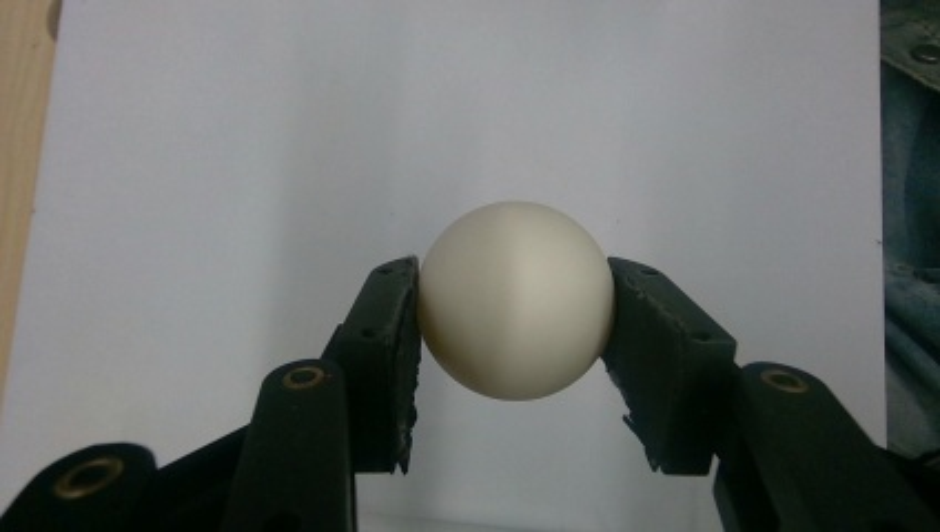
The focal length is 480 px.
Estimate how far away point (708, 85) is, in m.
0.264
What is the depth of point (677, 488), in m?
0.248
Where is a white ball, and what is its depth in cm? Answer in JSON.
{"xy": [517, 282], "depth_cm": 7.7}
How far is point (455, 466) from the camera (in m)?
0.265
